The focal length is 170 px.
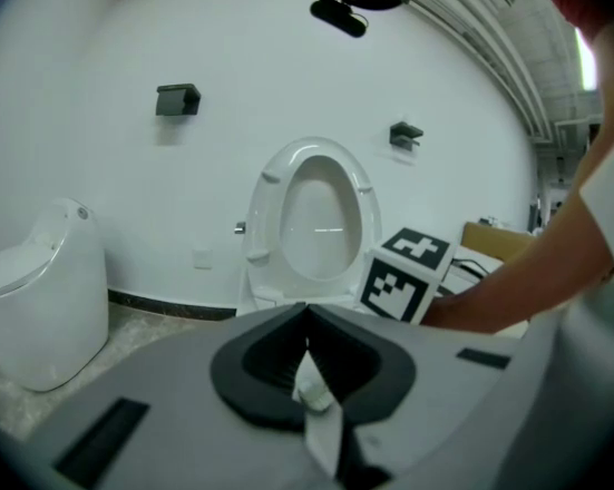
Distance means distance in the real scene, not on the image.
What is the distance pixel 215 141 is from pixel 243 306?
2.210ft

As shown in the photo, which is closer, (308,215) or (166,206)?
(308,215)

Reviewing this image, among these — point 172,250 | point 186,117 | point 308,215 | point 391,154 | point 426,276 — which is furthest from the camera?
point 391,154

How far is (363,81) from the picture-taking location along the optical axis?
0.627 m

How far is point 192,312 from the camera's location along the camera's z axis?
2.614 ft

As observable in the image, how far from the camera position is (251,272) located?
1.200 feet

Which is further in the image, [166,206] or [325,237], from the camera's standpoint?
[166,206]

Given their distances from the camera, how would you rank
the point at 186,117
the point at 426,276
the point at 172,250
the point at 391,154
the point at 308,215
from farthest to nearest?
the point at 391,154, the point at 172,250, the point at 186,117, the point at 308,215, the point at 426,276

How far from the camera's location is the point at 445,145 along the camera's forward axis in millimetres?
846

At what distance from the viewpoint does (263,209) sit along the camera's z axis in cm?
36.2

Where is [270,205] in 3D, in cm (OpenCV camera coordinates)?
(-8.3, -8.9, 36.5)

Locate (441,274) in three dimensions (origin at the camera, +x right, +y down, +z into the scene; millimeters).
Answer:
(97, 23, 103)

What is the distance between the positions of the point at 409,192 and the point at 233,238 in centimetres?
100.4

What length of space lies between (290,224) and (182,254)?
0.633 m

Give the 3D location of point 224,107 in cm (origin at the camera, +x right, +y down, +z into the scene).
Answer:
(-36.4, -59.8, 54.8)

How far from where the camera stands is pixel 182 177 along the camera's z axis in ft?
1.978

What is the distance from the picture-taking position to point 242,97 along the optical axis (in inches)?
21.63

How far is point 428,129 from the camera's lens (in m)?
0.787

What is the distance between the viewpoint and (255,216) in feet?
1.177

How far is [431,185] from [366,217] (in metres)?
0.872

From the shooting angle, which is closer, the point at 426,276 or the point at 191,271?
the point at 426,276

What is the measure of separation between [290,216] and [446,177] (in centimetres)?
119.4

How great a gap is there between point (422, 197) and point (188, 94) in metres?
1.349
